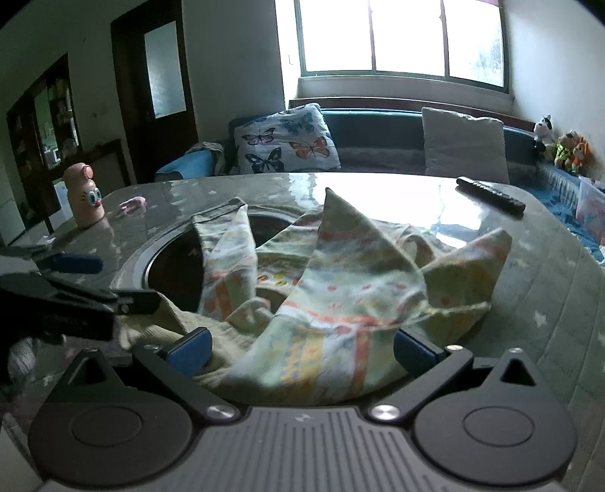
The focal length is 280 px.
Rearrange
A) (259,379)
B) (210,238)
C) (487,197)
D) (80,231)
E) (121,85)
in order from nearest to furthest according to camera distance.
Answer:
1. (259,379)
2. (210,238)
3. (487,197)
4. (80,231)
5. (121,85)

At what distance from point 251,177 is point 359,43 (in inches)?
93.47

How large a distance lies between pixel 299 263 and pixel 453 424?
0.281 meters

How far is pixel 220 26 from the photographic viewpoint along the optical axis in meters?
1.507

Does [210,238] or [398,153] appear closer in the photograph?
[210,238]

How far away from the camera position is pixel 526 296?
249mm

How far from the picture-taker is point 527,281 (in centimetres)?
26.9

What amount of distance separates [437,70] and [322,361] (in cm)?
286.4

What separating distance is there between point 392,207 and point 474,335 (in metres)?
0.285

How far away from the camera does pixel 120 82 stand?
6.121ft

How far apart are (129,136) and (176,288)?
274.1cm

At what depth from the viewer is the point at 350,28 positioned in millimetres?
1927

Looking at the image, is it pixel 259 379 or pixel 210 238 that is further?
pixel 210 238

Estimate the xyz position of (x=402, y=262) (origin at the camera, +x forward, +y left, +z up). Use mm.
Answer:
(269, -100, -1)

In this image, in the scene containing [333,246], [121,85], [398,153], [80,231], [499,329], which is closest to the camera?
[499,329]

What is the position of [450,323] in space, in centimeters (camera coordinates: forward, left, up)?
(20.7, -12.2, -5.1)

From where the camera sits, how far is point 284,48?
1.730 m

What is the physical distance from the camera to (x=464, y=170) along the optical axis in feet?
4.948

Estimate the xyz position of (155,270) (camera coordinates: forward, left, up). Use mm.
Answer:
(362, 209, -12)

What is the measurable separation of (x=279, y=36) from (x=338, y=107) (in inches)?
30.41

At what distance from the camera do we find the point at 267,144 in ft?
5.306

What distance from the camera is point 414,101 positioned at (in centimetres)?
187.4

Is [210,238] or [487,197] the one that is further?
[487,197]
